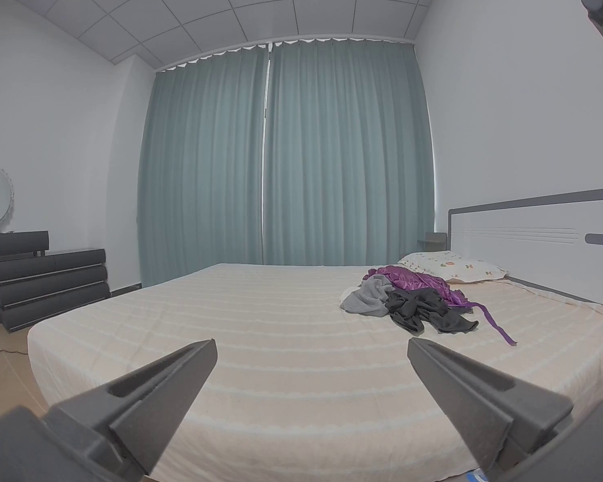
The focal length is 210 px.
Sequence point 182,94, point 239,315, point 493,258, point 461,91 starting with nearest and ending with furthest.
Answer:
point 239,315 → point 493,258 → point 461,91 → point 182,94

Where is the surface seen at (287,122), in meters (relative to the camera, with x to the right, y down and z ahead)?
(-0.147, -1.189, 1.933)

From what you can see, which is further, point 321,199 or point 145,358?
point 321,199

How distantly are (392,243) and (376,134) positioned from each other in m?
1.08

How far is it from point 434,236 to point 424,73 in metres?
1.77

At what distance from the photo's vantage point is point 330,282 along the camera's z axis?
113.5 centimetres

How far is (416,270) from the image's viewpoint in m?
1.27

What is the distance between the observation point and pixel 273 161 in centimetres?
197.3

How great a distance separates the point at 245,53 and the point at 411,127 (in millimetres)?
2085

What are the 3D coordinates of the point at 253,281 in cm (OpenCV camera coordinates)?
(-27.2, 22.7, 116.0)

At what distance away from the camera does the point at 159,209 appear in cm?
214.1

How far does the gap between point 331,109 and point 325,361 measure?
7.105ft

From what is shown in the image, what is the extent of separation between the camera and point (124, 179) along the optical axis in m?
1.97

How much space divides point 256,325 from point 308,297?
12.69 inches

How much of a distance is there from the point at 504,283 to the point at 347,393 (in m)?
1.11

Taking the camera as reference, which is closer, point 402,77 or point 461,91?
point 461,91

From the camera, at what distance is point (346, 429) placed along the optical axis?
247mm

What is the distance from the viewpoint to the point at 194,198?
2082mm

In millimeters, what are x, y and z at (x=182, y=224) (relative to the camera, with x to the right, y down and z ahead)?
(-1297, -184, 2113)

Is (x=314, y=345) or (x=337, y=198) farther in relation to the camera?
(x=337, y=198)

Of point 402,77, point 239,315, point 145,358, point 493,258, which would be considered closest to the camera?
point 145,358

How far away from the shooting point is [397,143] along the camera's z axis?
183.3cm

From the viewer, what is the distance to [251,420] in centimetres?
26.6
